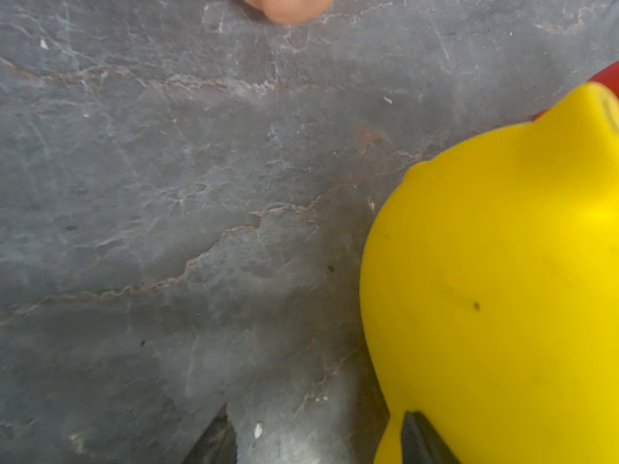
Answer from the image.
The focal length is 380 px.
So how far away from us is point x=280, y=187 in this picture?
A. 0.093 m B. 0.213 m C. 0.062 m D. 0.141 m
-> D
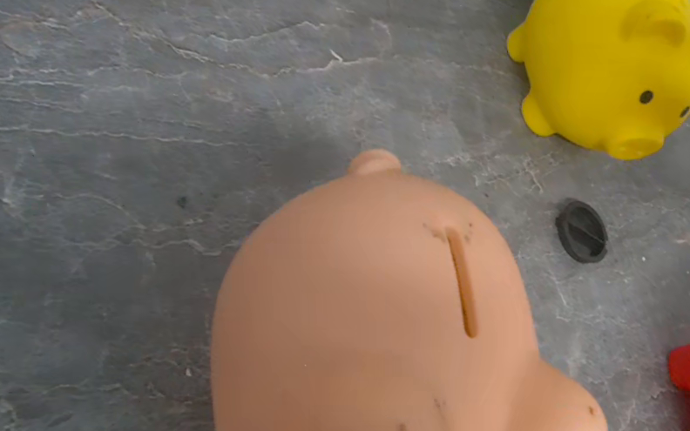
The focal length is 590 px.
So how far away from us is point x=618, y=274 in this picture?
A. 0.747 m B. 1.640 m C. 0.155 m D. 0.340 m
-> D
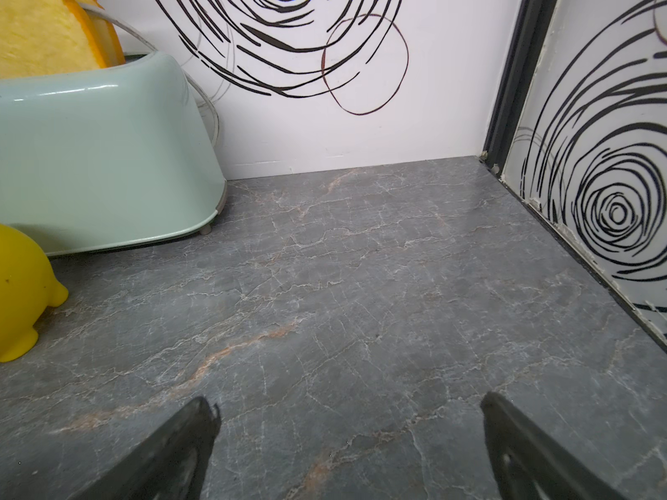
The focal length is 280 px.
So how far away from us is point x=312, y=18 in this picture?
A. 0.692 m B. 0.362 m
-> B
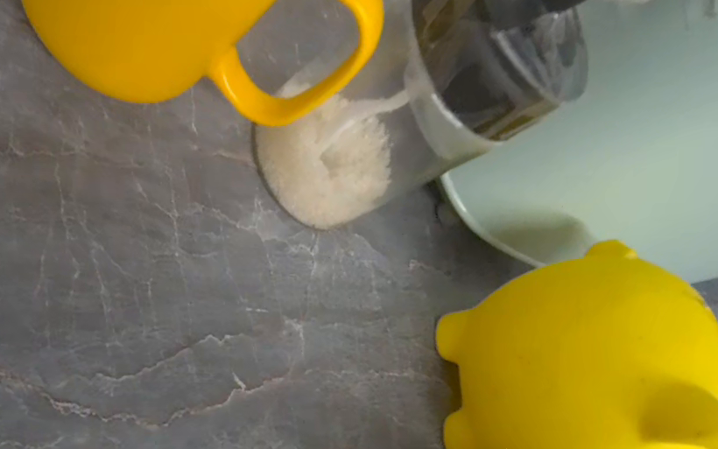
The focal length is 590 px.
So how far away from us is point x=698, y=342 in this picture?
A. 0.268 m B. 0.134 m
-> A
